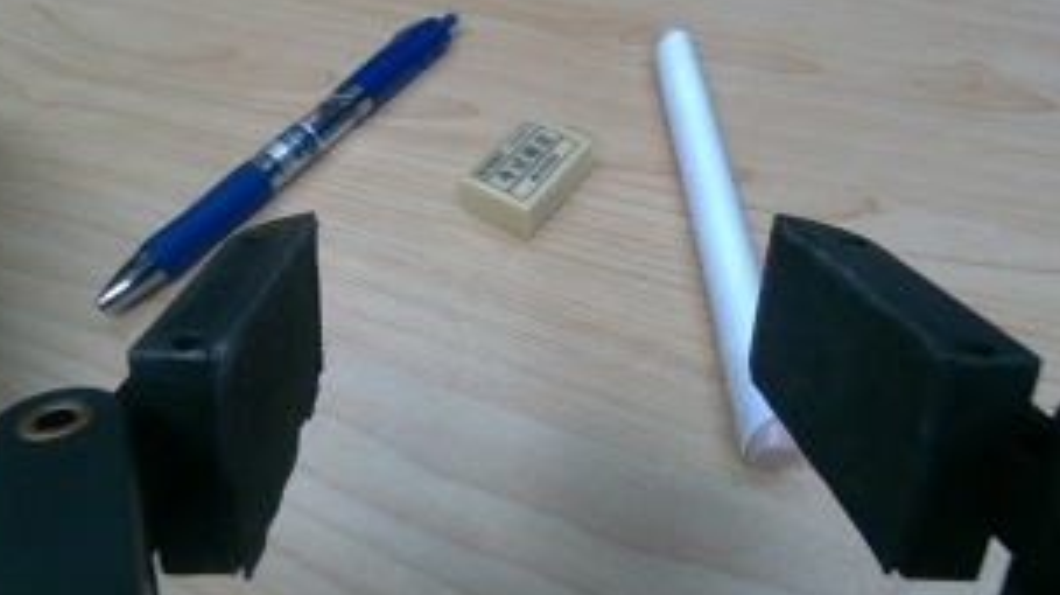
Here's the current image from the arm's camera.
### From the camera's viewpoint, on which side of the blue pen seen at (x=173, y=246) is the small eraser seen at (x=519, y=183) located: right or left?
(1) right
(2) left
1

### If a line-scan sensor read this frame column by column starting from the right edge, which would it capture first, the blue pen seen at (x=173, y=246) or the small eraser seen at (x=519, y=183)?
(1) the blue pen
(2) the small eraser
2

